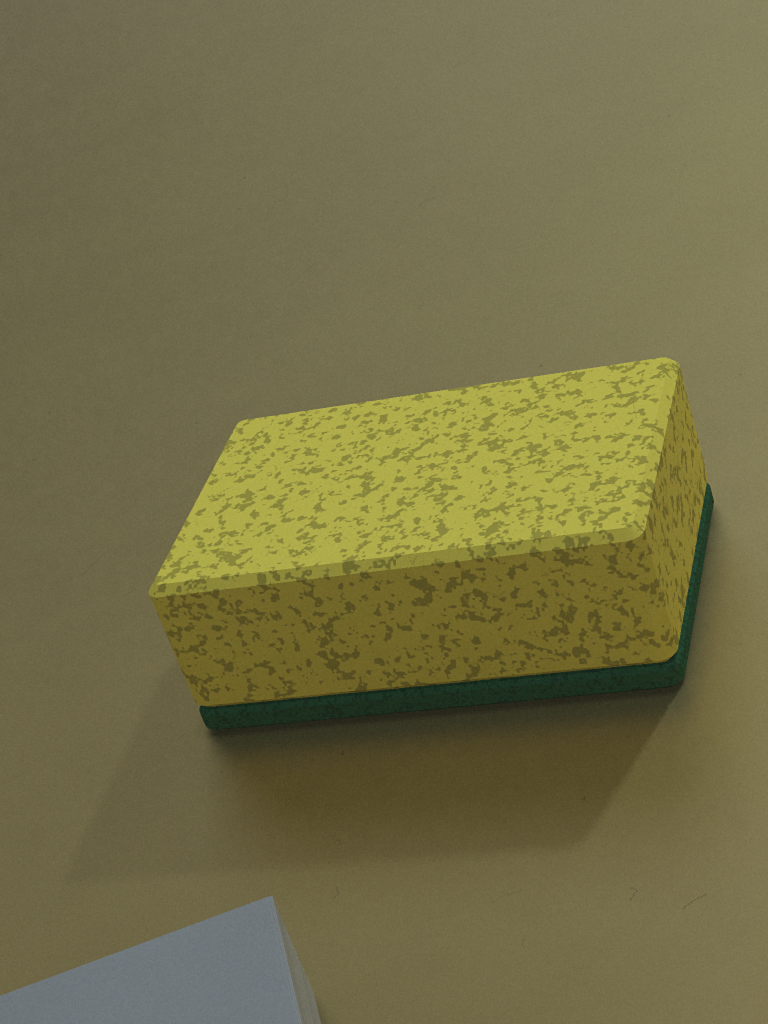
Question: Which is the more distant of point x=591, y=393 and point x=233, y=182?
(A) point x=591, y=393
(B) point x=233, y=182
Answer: B

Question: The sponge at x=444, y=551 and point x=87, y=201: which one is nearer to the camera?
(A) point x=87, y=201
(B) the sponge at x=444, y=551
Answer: B

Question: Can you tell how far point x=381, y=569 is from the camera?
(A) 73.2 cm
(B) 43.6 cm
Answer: B

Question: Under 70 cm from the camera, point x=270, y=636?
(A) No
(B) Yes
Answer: B

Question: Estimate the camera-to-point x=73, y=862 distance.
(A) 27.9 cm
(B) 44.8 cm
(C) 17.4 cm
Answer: B

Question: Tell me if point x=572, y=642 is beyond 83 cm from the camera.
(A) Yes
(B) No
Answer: B

